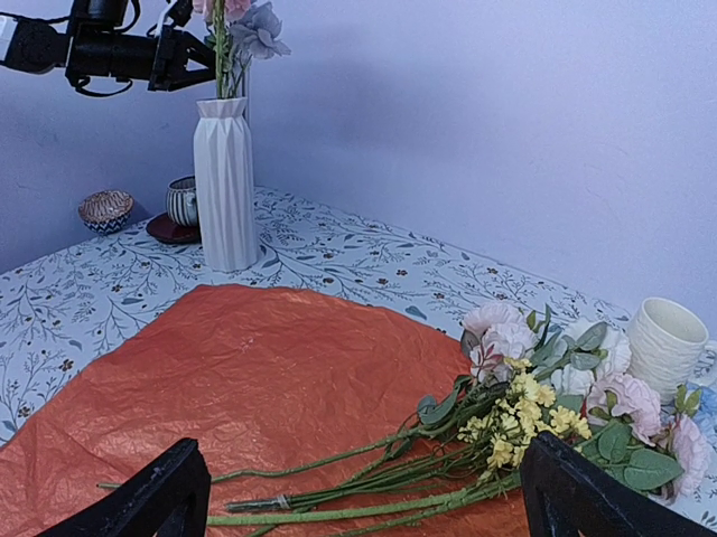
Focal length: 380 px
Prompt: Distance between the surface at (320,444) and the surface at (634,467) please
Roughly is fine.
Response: ~25 cm

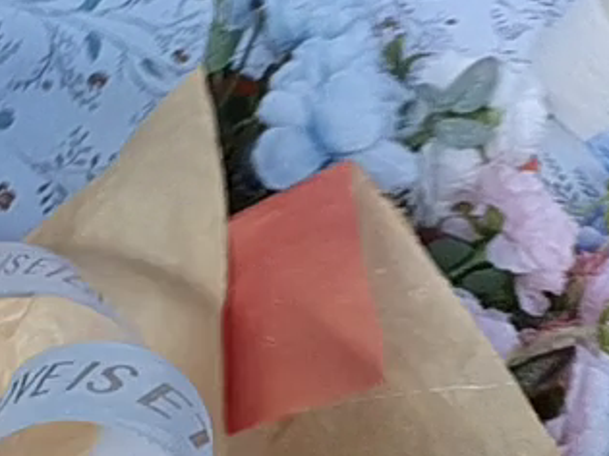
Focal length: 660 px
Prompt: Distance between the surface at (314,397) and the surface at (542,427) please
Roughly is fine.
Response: ~13 cm

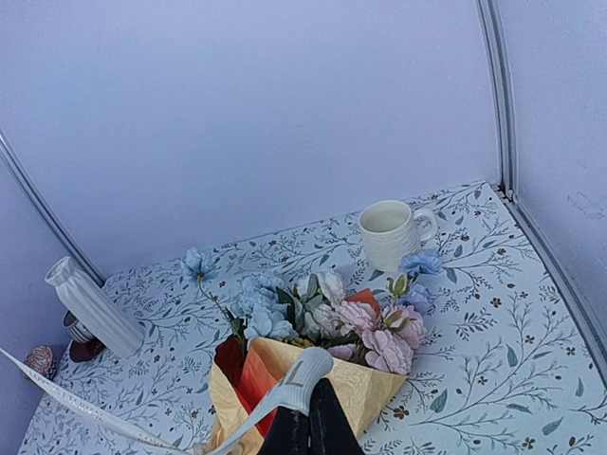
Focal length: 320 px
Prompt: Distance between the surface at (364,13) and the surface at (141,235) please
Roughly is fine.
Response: ~75 cm

